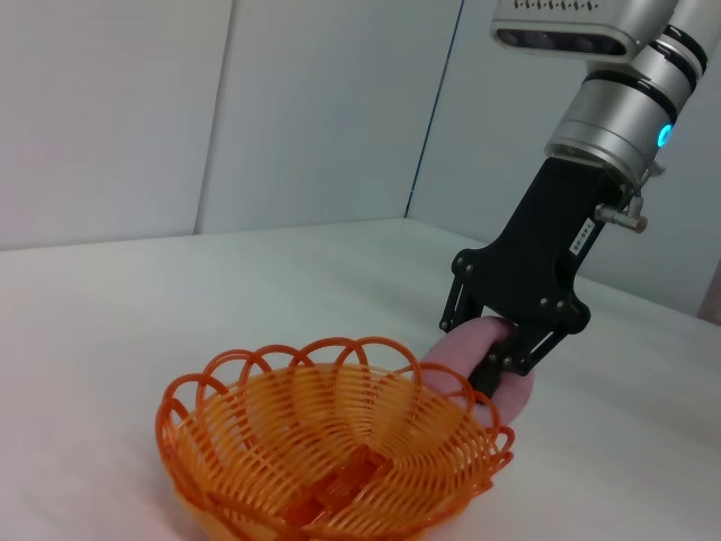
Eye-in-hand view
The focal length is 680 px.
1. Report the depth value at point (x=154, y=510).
263 mm
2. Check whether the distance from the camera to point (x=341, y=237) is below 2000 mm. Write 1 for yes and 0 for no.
1
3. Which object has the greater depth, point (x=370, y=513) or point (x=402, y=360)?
point (x=402, y=360)
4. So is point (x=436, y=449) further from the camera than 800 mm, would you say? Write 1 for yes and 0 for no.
0
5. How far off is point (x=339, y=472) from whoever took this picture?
307 mm
